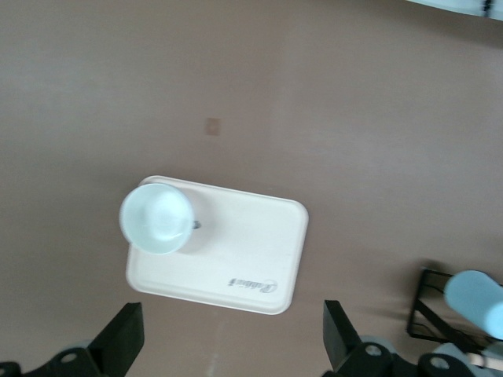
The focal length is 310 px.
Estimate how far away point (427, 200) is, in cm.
54.8
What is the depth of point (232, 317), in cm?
57.8
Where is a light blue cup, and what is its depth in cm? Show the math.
Position in the image: (156, 215)
Edge pixels: (123, 201), (190, 235)
Apparent size = √((190 − 123)² + (235 − 201)²) = 75 px
True size ≈ 12.2 cm
Depth = focal length × true size / apparent size = 310 × 12.2 / 75 = 50.4 cm
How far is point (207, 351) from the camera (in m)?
0.587
